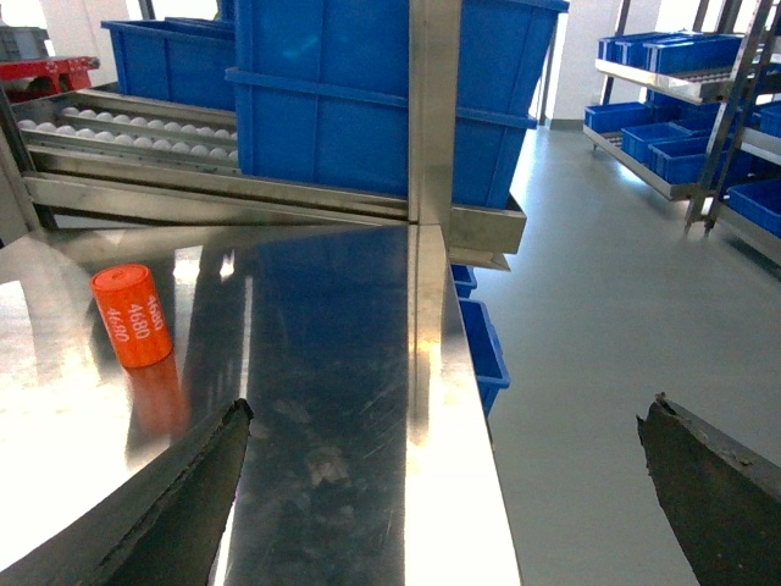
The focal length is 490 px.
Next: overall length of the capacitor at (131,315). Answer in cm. 9.2
